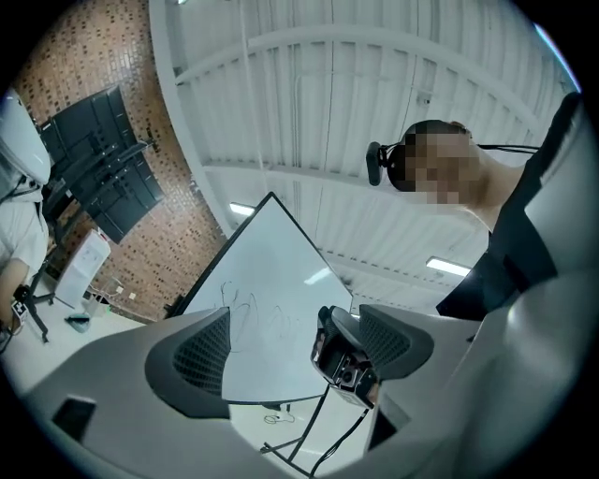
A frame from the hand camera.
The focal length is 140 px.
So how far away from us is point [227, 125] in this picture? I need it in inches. I'd say 62.2 in.
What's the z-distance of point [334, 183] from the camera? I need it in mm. Its depth is about 1645 mm.
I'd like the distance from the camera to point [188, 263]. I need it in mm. About 2350 mm from the camera.
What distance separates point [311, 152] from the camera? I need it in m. Close to 1.580 m.
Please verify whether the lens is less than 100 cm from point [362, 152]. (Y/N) N
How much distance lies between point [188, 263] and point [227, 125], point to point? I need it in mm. About 2523 mm apart.
